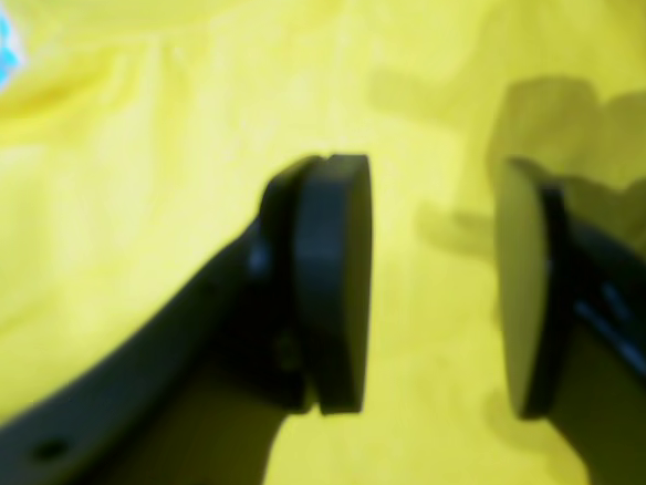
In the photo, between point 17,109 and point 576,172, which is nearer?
point 576,172

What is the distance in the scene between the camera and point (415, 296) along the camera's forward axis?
0.193 metres

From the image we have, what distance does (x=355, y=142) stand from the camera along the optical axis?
0.203 m

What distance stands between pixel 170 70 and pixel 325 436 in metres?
0.148

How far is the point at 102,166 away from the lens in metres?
0.263

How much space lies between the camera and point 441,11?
0.613 feet

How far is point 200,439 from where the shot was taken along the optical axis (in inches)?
2.93

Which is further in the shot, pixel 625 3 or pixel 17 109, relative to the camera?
pixel 17 109

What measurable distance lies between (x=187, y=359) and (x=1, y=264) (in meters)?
0.255

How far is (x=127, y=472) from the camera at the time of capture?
6.2 centimetres

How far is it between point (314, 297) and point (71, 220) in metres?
0.213

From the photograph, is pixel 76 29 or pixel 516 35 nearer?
pixel 516 35

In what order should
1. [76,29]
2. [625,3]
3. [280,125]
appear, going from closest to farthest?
[625,3]
[280,125]
[76,29]

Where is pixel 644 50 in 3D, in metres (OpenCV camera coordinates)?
(0.089, -0.054, 0.156)

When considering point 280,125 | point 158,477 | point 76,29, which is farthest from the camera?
point 76,29

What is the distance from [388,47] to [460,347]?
0.326ft

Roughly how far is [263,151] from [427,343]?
0.293 ft

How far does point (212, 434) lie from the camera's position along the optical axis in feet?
0.254

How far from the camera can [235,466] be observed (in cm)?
8.4

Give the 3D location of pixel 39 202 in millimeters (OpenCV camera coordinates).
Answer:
(-119, -17, 283)

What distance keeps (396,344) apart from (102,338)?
13.0cm

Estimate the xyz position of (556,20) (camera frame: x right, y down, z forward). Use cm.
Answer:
(6.9, -6.5, 16.9)

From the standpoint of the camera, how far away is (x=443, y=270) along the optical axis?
18.8cm
